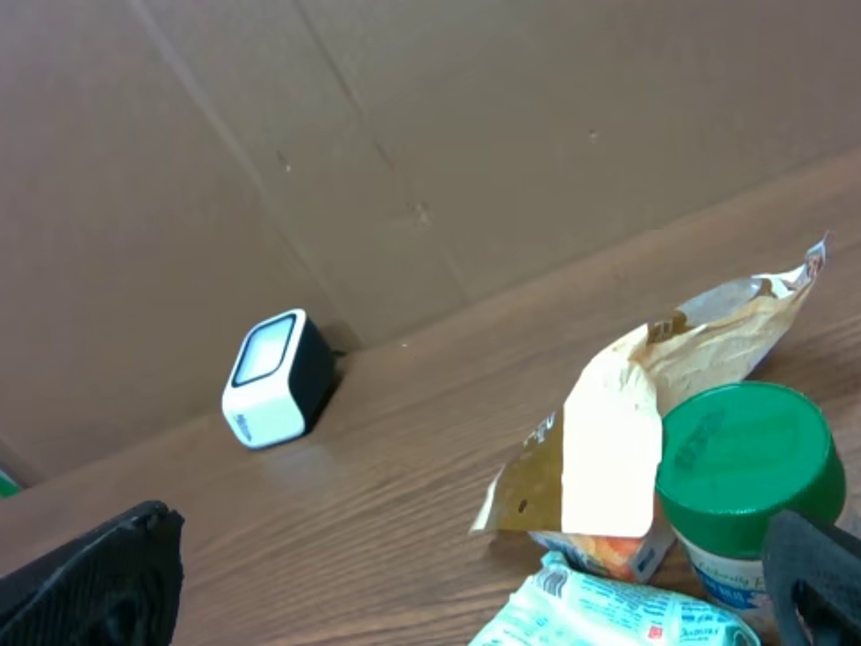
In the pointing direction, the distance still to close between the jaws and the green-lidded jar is 9.0 cm.
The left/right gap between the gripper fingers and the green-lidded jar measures 9.1 cm right.
